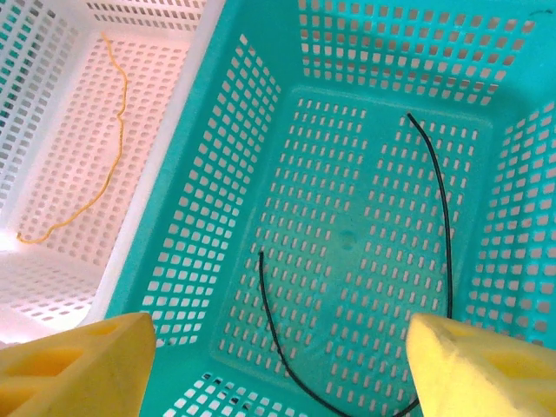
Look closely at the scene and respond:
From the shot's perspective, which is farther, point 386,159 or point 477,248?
point 386,159

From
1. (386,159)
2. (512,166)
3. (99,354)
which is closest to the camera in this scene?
(99,354)

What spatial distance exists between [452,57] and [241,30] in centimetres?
16.5

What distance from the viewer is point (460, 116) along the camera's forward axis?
30.1 cm

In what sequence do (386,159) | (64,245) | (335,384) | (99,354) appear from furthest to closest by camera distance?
(64,245)
(386,159)
(335,384)
(99,354)

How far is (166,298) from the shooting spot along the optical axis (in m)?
0.25

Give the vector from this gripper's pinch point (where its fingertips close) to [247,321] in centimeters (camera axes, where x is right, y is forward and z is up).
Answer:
(-2.7, 21.0, -6.7)

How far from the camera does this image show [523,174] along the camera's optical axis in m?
0.24

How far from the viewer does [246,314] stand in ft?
1.00

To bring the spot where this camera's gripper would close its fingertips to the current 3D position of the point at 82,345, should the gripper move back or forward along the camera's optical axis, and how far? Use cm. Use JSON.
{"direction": "back", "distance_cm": 2.2}

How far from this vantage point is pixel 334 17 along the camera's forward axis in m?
0.27

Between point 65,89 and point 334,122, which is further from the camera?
point 65,89

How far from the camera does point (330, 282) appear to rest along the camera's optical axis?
29.6 cm

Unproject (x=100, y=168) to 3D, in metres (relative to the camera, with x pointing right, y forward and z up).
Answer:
(-0.191, 0.368, 0.043)

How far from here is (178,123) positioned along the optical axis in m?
0.24

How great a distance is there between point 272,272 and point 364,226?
0.09m

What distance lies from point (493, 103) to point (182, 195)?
0.26m

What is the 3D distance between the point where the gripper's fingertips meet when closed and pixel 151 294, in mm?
172

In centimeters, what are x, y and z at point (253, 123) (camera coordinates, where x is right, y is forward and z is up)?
(-2.1, 30.4, 7.5)

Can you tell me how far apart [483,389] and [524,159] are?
0.24 meters

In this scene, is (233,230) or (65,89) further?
(65,89)

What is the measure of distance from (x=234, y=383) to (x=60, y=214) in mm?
258

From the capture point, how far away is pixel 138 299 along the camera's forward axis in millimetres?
230

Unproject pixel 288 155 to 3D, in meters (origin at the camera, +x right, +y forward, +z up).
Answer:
(0.012, 0.329, 0.051)

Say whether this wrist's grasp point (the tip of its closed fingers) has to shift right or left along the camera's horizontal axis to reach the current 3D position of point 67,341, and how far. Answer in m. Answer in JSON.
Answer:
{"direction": "left", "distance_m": 0.047}

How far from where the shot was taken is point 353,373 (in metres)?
0.28
